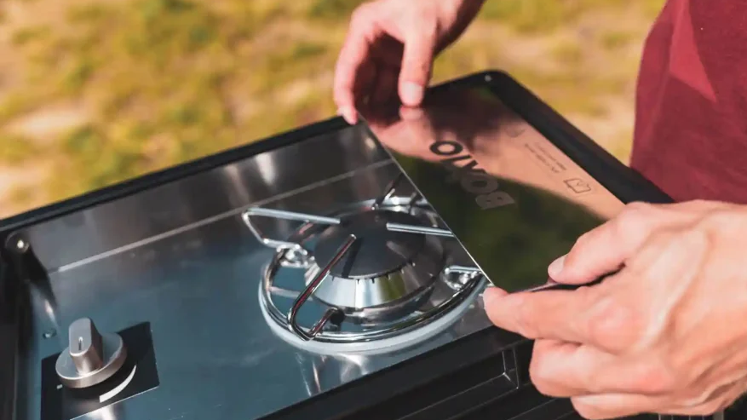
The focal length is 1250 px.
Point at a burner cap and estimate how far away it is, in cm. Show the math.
Pixel: (376, 265)
Opposite edges: (306, 279), (442, 250)
Size in the image = sqrt((442 - 306)^2 + (279 - 250)^2) = 139 px
Actual size ≈ 10.4 cm
Depth = focal length * actual size / size in the image = 1250 * 10.4 / 139 = 93.5 cm
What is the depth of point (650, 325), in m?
0.782
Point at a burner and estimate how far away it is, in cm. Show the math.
Pixel: (364, 275)
Opposite edges: (261, 281), (476, 268)
Size in the image = sqrt((476 - 261)^2 + (281 - 268)^2) = 215 px
Actual size ≈ 16.1 cm
Depth = focal length * actual size / size in the image = 1250 * 16.1 / 215 = 93.6 cm
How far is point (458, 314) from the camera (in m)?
0.916
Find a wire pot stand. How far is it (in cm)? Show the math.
Pixel: (306, 262)
Opposite edges: (267, 264), (482, 274)
Size in the image = sqrt((482 - 267)^2 + (274 - 264)^2) = 215 px
Actual size ≈ 16.4 cm
Depth = focal length * actual size / size in the image = 1250 * 16.4 / 215 = 95.3 cm
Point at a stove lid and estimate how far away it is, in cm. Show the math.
Pixel: (494, 179)
Opposite edges: (394, 103), (572, 244)
Size in the image = sqrt((572 - 394)^2 + (244 - 103)^2) = 227 px
Actual size ≈ 18.1 cm
Depth = focal length * actual size / size in the image = 1250 * 18.1 / 227 = 99.7 cm
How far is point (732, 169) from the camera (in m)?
1.064
